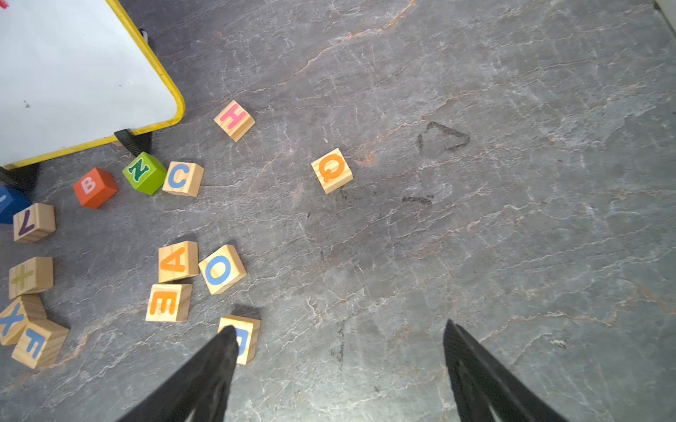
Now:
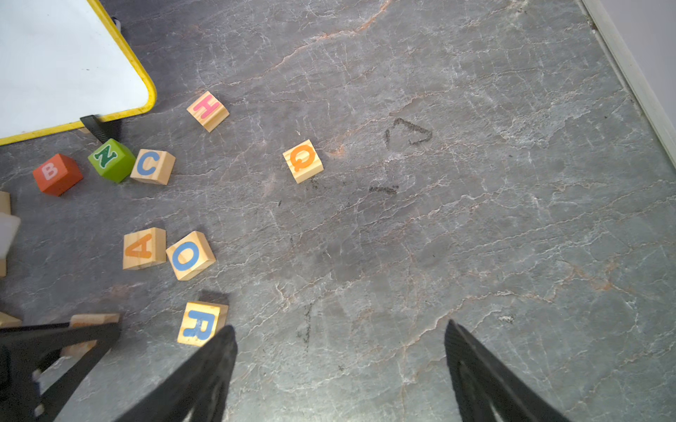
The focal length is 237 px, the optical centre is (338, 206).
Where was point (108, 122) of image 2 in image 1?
[140, 135]
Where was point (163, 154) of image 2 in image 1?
[192, 166]
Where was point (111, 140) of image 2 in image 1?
[143, 154]
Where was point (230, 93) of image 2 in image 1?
[255, 100]
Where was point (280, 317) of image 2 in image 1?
[312, 333]
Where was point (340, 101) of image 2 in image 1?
[368, 104]
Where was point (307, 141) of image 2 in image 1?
[336, 150]
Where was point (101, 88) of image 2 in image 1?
[133, 103]
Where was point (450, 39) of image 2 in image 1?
[488, 31]
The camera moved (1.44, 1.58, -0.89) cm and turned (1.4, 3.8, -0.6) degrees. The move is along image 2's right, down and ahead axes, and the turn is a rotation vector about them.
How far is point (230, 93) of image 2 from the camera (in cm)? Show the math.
In image 1: (255, 100)
Lens distortion: small, but non-square pixels can throw off triangulation
Depth: about 27.7 cm
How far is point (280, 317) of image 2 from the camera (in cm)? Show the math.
In image 1: (312, 333)
Lens distortion: small, but non-square pixels can throw off triangulation
Depth: about 20.6 cm
